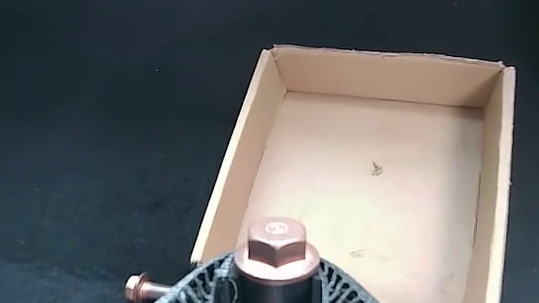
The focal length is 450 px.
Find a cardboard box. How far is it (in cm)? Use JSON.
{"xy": [378, 148], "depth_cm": 29.2}
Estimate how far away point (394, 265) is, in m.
0.257
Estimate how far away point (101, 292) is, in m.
0.288
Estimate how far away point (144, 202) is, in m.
0.311
